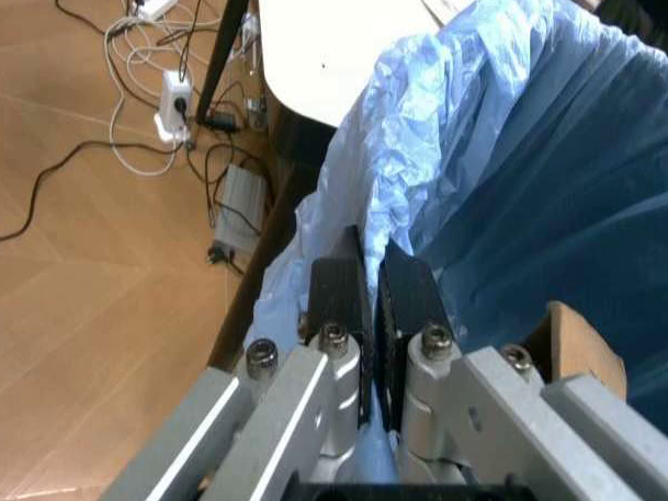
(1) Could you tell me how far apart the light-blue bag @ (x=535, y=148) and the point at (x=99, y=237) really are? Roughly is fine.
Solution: approx. 101cm
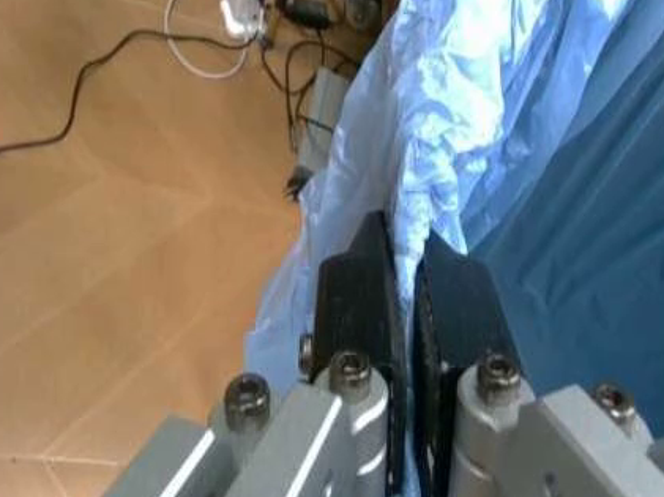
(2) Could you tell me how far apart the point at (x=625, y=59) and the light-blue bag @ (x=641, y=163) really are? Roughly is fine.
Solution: approx. 4cm
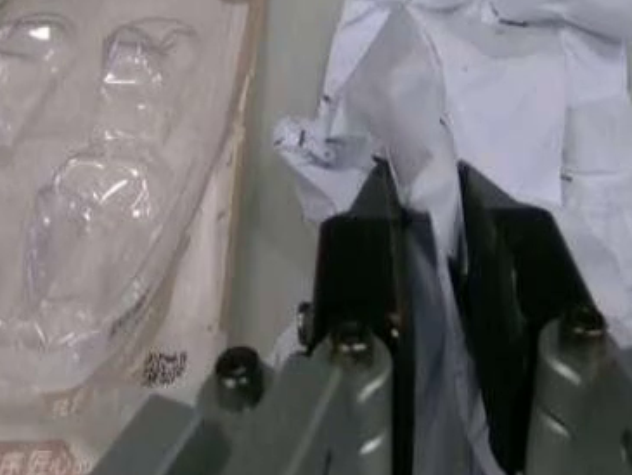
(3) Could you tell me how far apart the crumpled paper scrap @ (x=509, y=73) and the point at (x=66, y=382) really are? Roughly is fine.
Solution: approx. 12cm
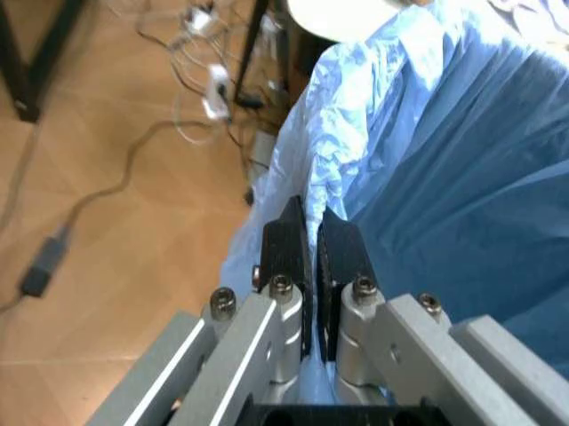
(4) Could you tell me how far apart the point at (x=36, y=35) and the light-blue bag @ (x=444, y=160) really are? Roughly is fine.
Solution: approx. 158cm
